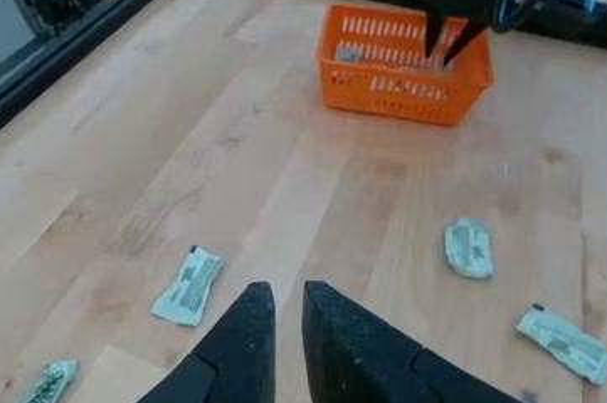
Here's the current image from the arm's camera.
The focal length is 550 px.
<question>Which way should the end effector shift to line up with the orange tray at pixel (387, 81), left or right?
(A) left
(B) right</question>
<answer>B</answer>
<question>i need the depth for the orange tray at pixel (387, 81)
(A) 0.77 m
(B) 0.47 m</question>
<answer>B</answer>
